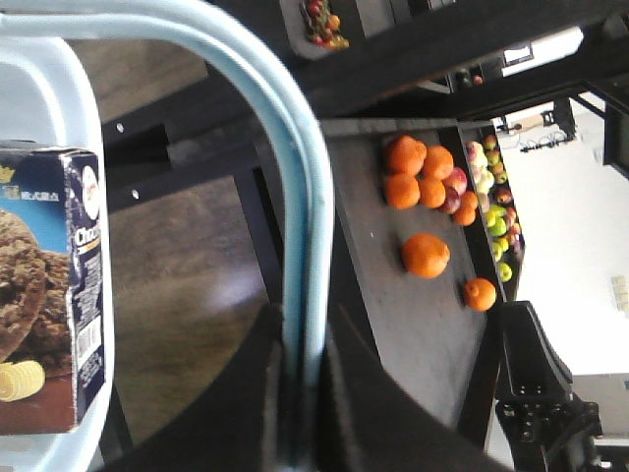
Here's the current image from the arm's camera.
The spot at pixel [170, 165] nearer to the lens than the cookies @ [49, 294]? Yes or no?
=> no
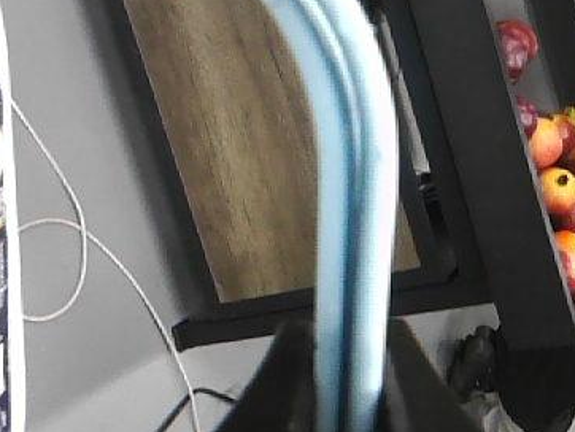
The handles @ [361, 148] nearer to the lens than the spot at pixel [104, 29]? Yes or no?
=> yes
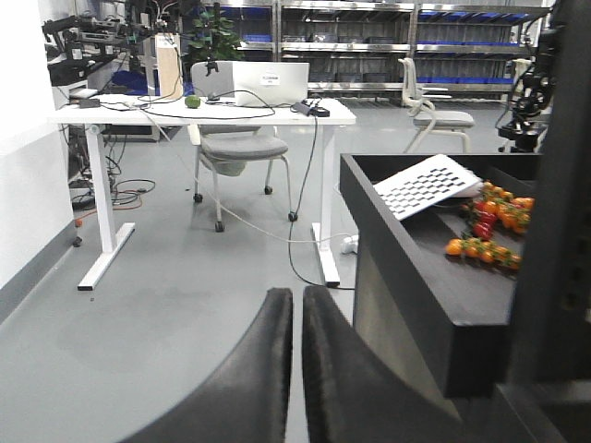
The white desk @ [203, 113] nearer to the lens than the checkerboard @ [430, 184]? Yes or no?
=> no
